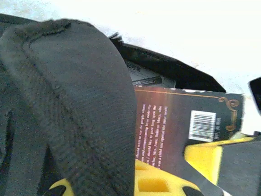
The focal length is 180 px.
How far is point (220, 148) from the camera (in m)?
0.157
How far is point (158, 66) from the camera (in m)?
0.297
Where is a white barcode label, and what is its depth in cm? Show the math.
Position in the image: (204, 126)
Edges: (200, 140), (204, 111)
Size in pixels = sqrt((204 - 200)^2 + (140 - 111)^2) = 29 px
Physical size ≈ 3.1 cm
Depth = focal length * physical size / size in pixels = 180 * 3.1 / 29 = 19.2 cm
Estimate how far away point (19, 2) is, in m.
0.379
